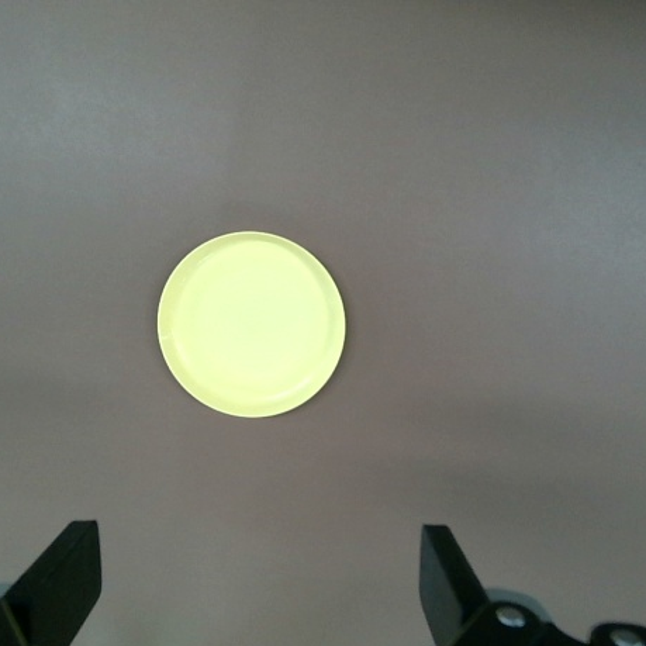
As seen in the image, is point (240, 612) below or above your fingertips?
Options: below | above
below
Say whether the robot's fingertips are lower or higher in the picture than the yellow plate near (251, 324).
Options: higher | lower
lower
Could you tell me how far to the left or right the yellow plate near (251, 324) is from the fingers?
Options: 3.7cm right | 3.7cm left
3.7cm left
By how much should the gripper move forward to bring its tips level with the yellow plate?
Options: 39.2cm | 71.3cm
39.2cm
